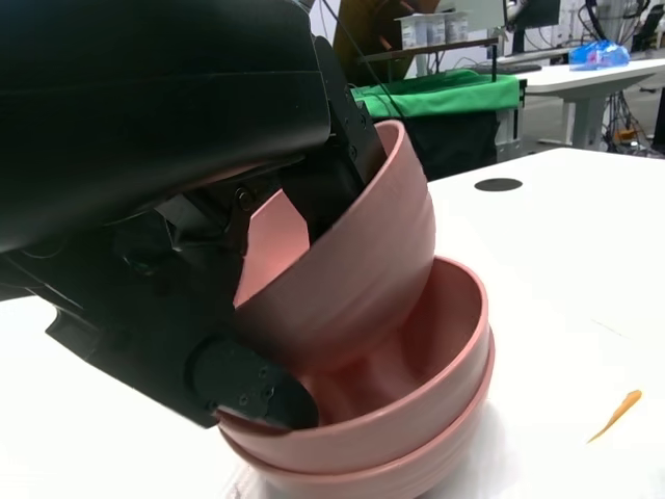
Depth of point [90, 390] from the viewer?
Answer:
28.0cm
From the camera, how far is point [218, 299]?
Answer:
10.0cm
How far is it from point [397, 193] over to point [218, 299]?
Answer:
6.3cm
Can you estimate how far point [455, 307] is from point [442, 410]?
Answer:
7.5cm
